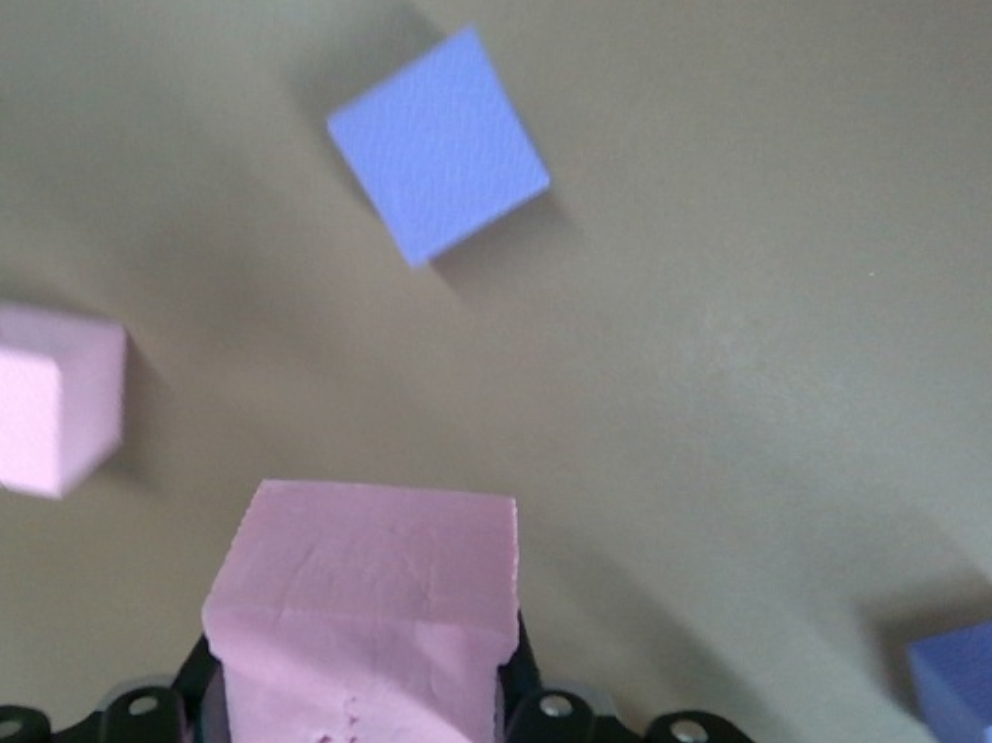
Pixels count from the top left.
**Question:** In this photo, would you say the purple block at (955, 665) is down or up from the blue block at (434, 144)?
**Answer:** Down

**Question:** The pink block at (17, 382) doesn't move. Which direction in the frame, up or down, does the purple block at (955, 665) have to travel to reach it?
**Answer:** Up

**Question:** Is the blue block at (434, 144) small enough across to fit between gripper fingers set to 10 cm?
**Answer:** Yes

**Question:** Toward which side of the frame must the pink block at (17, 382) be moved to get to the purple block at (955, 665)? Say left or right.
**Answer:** Right

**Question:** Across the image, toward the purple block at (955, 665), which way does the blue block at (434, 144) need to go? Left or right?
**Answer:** Right

